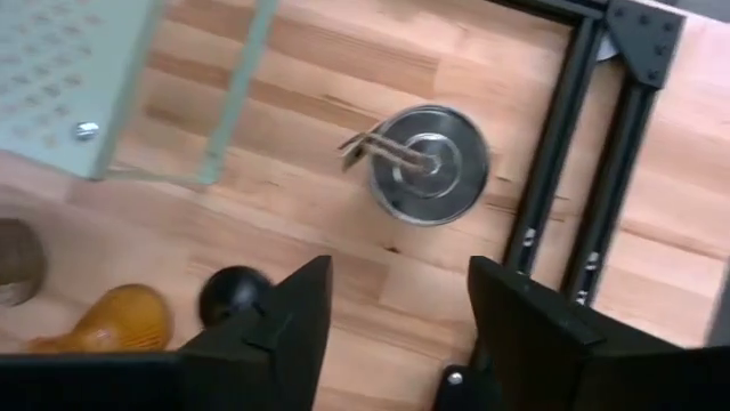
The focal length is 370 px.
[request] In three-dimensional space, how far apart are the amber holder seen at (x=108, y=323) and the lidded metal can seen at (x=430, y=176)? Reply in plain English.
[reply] 26.9 centimetres or so.
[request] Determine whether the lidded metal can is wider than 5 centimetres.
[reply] yes
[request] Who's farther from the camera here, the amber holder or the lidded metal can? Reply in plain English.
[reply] It would be the amber holder.
